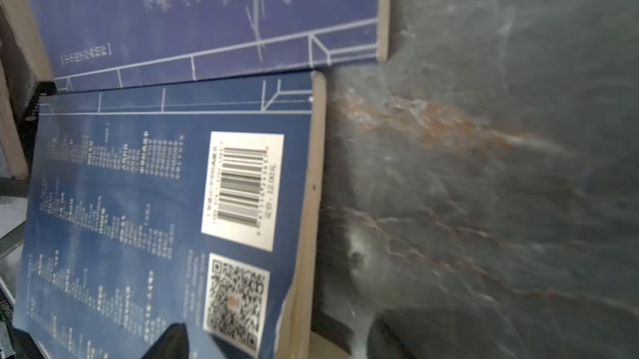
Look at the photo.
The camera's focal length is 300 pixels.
**Question:** Quick one: is the gripper right or left of the navy book near (176, 191) in the frame?
(A) right
(B) left
**Answer:** A

**Question:** i'm wondering: would 80 mm forward leave the fingertips short of the navy book near (176, 191)?
(A) Yes
(B) No
**Answer:** B

